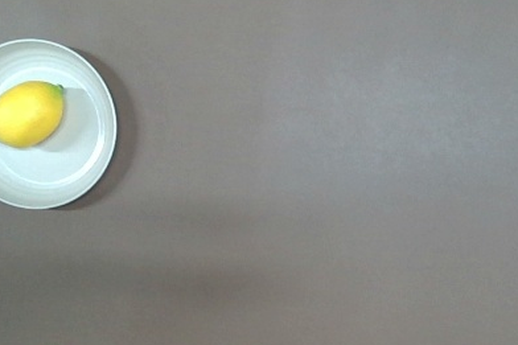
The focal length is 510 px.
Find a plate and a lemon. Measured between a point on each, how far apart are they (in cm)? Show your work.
Plate: at (44, 175), depth: about 61.3 cm
Lemon: at (25, 114), depth: about 57.0 cm
Gap in the image plane: about 6.7 cm
Depth gap = 61.3 - 57.0 = 4.3 cm
Straight-line distance = sqrt(gap in the image plane^2 + depth gap^2) = sqrt(6.7^2 + 4.3^2) = 8.0 cm
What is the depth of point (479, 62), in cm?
59.5
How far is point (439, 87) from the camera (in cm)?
60.0
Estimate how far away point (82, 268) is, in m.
0.631
